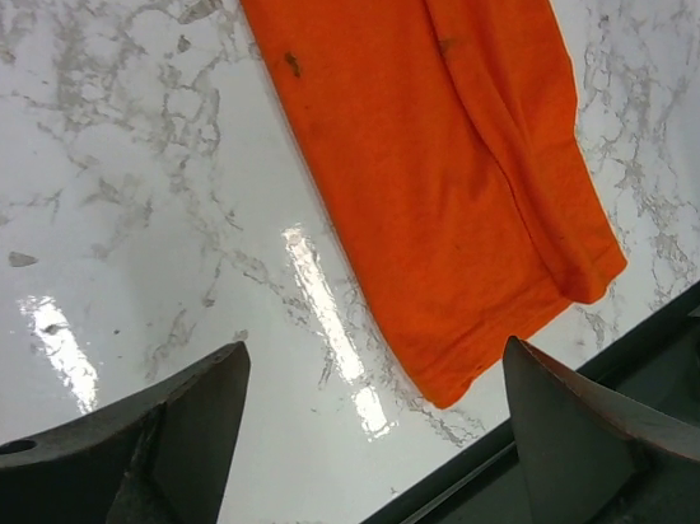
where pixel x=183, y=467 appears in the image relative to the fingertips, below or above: below
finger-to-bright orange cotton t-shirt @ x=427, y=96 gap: 20 cm
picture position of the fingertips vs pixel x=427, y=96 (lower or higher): lower
